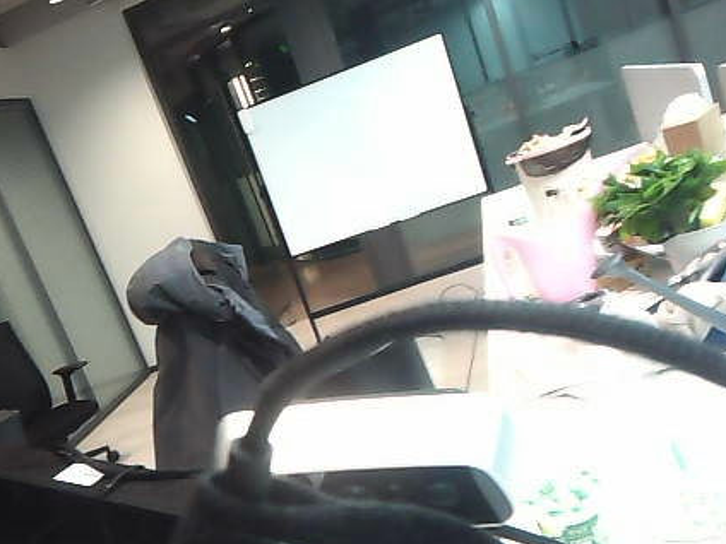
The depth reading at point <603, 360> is 1.35 m.
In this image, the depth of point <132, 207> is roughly 5.71 m.
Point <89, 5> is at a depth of 5.48 m.
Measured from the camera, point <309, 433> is 0.19 m away.
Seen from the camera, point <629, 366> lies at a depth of 1.30 m.
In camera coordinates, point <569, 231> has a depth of 1.63 m.
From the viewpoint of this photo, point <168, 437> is 1.72 m away.
